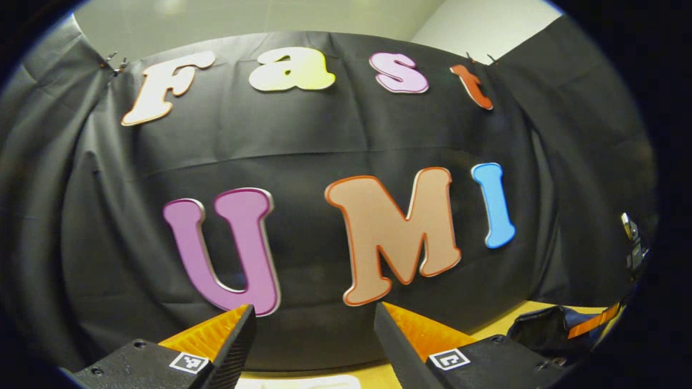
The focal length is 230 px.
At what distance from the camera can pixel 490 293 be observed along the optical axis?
53.8cm

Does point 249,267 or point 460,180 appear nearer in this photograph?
point 249,267

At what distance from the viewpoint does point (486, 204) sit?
0.583 metres

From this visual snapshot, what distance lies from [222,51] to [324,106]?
45.7 centimetres

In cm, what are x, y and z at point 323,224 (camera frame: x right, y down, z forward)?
(-4.4, 6.6, 43.5)

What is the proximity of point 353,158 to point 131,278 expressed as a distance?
2.007ft

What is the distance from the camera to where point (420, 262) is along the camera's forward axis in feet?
1.589

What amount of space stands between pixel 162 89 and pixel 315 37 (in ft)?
1.785

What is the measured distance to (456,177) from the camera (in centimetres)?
56.6

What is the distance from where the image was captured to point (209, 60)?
51.8cm

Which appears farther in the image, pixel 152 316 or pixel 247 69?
pixel 247 69

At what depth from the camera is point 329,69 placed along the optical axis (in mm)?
563

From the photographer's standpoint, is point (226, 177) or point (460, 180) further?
point (460, 180)

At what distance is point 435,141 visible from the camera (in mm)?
569

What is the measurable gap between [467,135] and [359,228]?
0.492 meters

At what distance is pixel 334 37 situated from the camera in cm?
64.6

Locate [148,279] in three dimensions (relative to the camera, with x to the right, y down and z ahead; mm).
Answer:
(-437, 217, 337)

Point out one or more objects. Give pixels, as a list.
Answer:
- schoolbag (544, 328)
